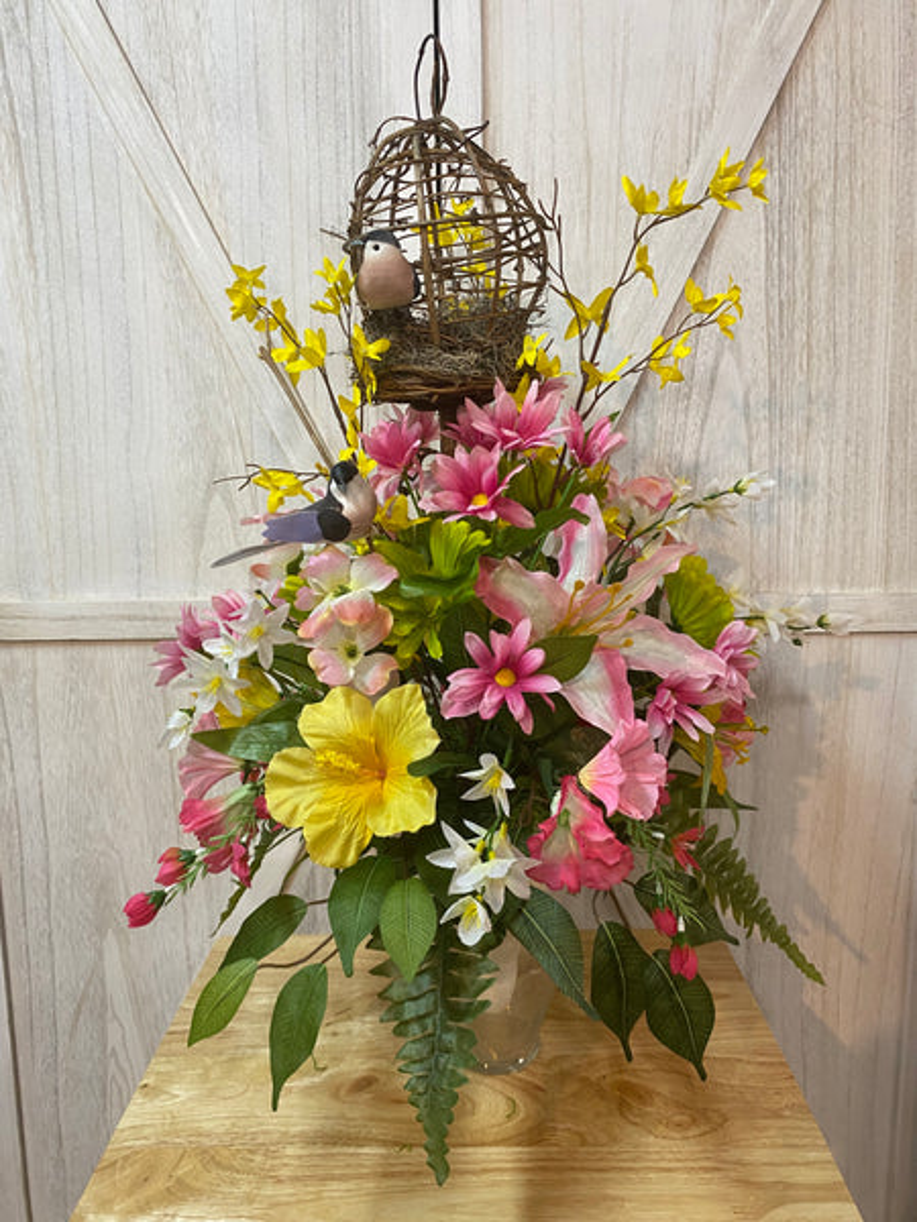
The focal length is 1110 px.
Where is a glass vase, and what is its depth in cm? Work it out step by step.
Position in the image: (512, 1011)
Endpoints: (500, 1072), (522, 946)
Apparent size = sqrt((522 - 500)^2 + (1072 - 946)^2) = 128 px
Physical size: about 10.4 cm
Depth = focal length * physical size / apparent size = 1110 * 10.4 / 128 = 90.2 cm
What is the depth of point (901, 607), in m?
1.156
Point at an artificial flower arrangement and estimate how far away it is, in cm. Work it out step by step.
Position in the image: (477, 695)
Endpoints: (437, 1176), (624, 182)
Apparent size = sqrt((624 - 437)^2 + (1176 - 182)^2) = 1011 px
Physical size: about 71.0 cm
Depth = focal length * physical size / apparent size = 1110 * 71.0 / 1011 = 78.0 cm
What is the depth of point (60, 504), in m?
1.191
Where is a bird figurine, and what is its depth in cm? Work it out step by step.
Position in the image: (320, 516)
Endpoints: (212, 567), (371, 491)
Apparent size = sqrt((371 - 212)^2 + (567 - 491)^2) = 176 px
Physical size: about 11.3 cm
Depth = focal length * physical size / apparent size = 1110 * 11.3 / 176 = 71.3 cm
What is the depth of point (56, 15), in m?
1.105
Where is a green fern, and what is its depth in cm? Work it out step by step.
Position in the image: (437, 1033)
Endpoints: (437, 1182), (443, 929)
Apparent size = sqrt((443 - 437)^2 + (1182 - 929)^2) = 253 px
Physical size: about 17.3 cm
Depth = focal length * physical size / apparent size = 1110 * 17.3 / 253 = 75.9 cm
